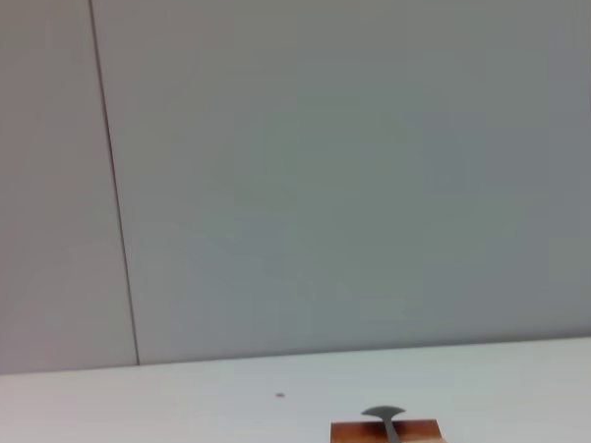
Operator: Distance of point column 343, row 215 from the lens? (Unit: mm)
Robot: 505 millimeters
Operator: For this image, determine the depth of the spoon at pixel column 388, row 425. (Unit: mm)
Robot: 335 millimeters
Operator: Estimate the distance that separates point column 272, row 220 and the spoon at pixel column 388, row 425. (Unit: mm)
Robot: 220 millimeters
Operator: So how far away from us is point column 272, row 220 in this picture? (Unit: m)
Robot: 0.509 meters
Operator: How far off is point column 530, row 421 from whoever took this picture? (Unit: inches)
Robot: 14.6 inches
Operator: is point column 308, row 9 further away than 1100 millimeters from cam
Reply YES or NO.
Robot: NO
